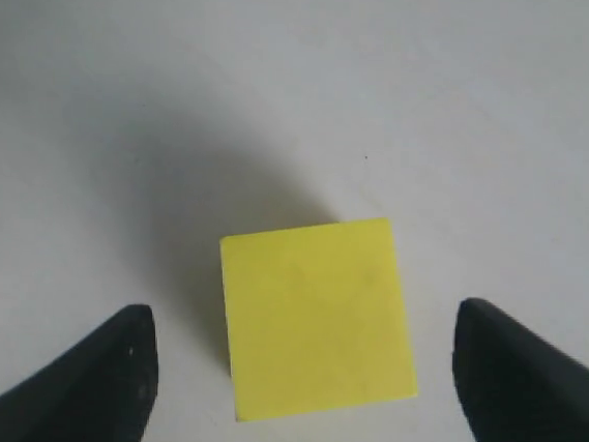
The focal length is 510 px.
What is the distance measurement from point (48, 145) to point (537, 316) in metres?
0.242

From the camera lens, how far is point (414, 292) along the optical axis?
0.782ft

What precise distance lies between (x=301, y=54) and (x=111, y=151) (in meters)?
0.105

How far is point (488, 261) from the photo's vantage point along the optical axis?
0.796 feet

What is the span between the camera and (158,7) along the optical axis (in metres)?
0.256

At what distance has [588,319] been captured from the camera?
0.240 meters

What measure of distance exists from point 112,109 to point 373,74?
0.426ft

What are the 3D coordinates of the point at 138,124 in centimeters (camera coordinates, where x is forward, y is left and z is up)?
(24.5, 7.5, 4.6)

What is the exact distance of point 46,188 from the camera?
0.238 metres

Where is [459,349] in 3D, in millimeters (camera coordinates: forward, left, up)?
(116, -37, -29)

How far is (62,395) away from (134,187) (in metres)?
0.171

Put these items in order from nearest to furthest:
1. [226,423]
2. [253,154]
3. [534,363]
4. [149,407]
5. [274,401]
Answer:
[534,363] → [149,407] → [274,401] → [226,423] → [253,154]

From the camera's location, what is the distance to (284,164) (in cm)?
24.6

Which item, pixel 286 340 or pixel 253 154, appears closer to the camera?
pixel 286 340

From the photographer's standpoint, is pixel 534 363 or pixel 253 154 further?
pixel 253 154

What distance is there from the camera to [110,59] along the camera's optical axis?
0.250m

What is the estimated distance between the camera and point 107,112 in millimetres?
245

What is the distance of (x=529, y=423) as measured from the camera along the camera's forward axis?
8.7cm

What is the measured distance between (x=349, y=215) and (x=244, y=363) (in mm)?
98

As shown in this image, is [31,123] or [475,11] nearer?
[31,123]

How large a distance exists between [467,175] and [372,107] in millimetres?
58

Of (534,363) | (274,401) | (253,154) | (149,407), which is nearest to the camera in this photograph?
(534,363)

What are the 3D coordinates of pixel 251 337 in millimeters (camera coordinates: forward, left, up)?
(171, 14, -39)
